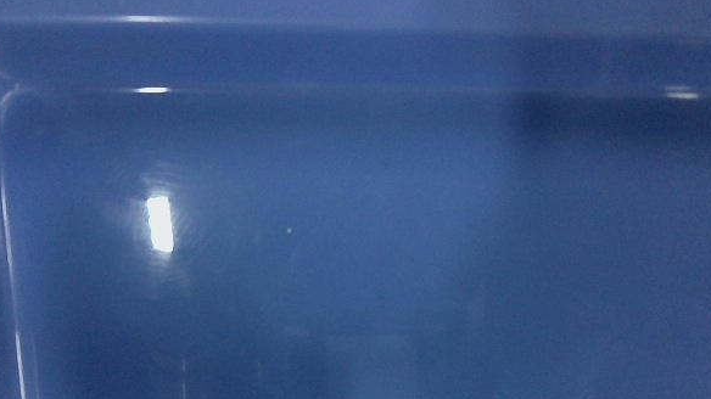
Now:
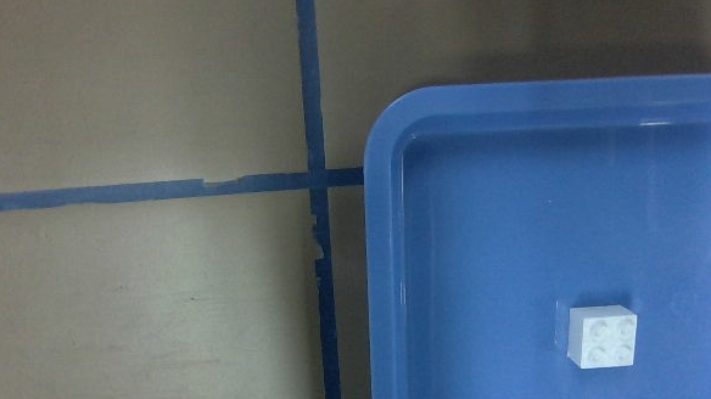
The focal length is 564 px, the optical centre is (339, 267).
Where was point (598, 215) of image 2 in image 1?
[377, 236]
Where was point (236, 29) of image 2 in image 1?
out of view
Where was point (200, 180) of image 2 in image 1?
out of view
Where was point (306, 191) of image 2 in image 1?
out of view
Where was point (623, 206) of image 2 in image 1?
[429, 220]
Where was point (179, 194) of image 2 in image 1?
out of view
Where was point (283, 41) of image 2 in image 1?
out of view
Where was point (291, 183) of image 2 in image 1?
out of view
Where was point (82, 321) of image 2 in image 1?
out of view
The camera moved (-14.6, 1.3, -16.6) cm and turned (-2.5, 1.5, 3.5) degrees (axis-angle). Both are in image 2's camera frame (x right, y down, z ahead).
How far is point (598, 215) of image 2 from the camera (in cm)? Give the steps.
Match in image 1: (377, 236)
Lens distortion: small
With the camera's turn undone = (377, 236) rotated by (2.5, -1.5, -3.5) degrees = (360, 209)
Disparity in x = 360 - 598 = -238 px
Pixels from centre = 360 - 339 = 21 px
Depth = (focal length · move right - pixels from centre · move ahead) / disparity = (564 · (-14.6) - 21 · (-16.6)) / (-238) = (-8234.4 - (-348.6)) / (-238) = -7885.8 / (-238) = 33.1 cm
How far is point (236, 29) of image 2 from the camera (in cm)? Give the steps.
Match in image 1: out of view, so can't triangulate
Estimated depth ≈ 29.9 cm
